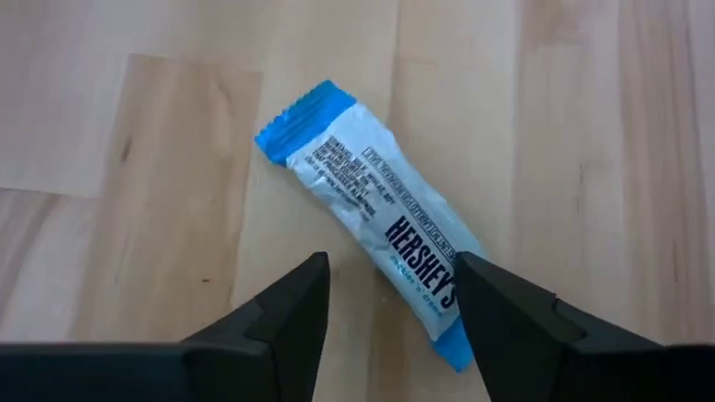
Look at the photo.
For alignment with the blue-and-white candy bar, how should the TCP move sideways and vertically in the tool frame (centimetres)? Just the number. Use signs: + is right and down. -> -0.6, -1.5
